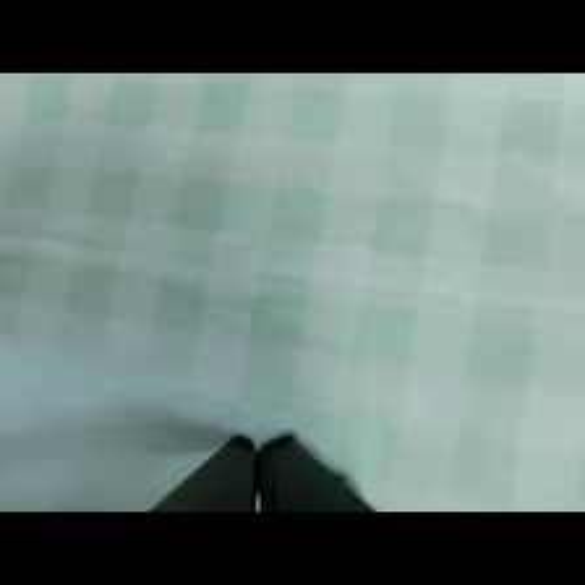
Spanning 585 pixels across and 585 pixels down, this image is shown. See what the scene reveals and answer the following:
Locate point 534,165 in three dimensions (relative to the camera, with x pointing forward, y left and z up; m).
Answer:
(0.423, -0.197, 0.113)

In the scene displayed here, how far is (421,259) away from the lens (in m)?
0.430

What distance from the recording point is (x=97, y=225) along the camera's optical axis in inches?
19.38

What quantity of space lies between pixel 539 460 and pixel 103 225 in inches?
14.42

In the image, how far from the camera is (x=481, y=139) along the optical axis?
433 millimetres

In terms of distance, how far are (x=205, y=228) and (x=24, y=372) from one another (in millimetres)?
185

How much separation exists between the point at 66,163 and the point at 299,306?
23.9 cm

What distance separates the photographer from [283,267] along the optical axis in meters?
0.451

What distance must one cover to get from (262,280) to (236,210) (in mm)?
62

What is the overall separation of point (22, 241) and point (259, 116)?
22.3 centimetres

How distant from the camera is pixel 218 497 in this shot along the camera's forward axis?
138mm

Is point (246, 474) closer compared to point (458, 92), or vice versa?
point (246, 474)

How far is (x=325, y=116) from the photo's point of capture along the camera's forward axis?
464mm

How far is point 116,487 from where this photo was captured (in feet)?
1.479

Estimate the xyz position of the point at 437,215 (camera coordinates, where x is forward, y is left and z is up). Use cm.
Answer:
(43.3, -13.3, 8.0)

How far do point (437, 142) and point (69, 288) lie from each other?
1.001 feet

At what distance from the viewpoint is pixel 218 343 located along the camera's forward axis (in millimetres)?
451

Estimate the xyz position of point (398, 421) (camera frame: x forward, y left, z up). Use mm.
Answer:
(412, -99, -66)

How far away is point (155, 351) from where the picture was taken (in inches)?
18.13

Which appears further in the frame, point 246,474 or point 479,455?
point 479,455
